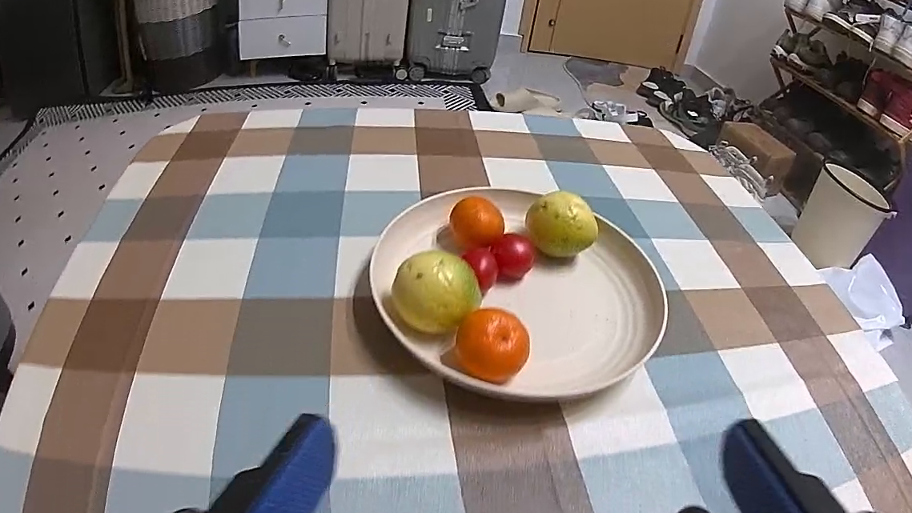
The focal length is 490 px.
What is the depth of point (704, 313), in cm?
36.6
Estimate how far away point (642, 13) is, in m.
2.16
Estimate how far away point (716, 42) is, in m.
2.16
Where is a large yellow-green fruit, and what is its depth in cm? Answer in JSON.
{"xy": [437, 290], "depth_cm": 26.8}
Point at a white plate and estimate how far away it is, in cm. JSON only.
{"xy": [592, 311], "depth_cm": 33.6}
